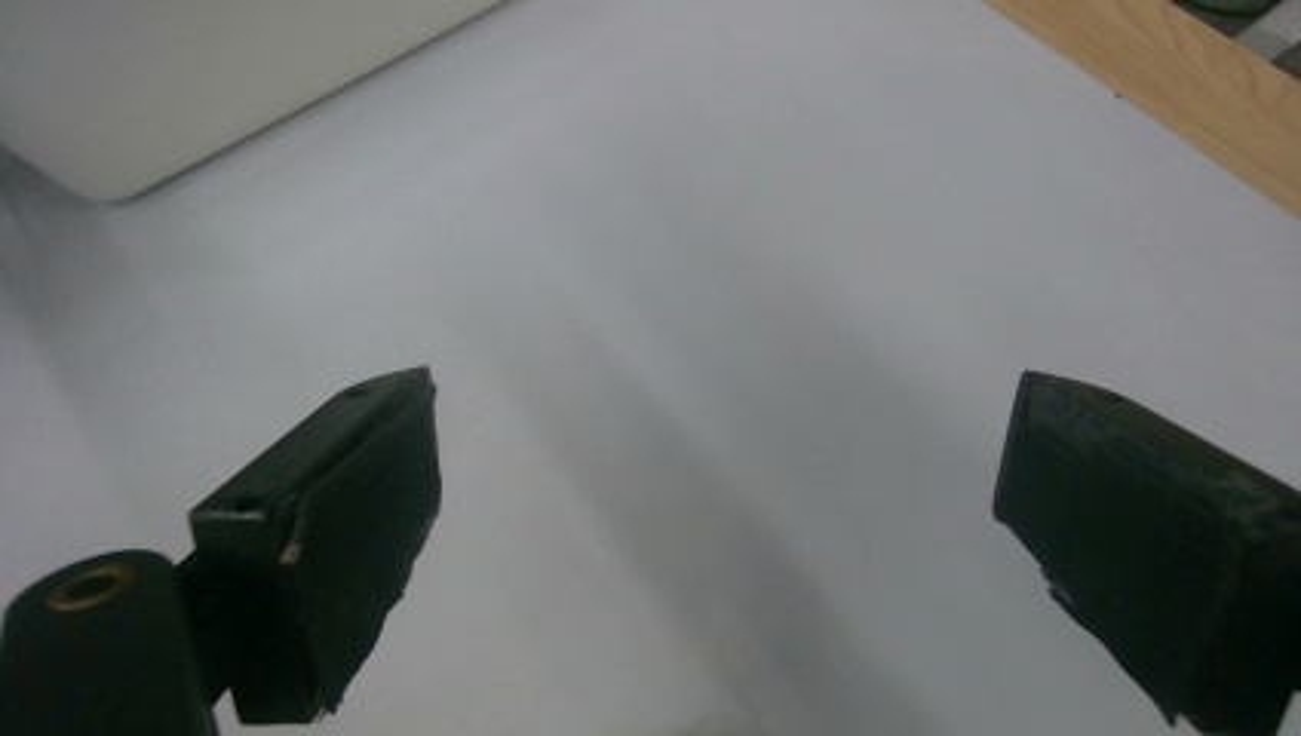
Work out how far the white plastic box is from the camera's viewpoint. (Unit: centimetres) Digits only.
23.3
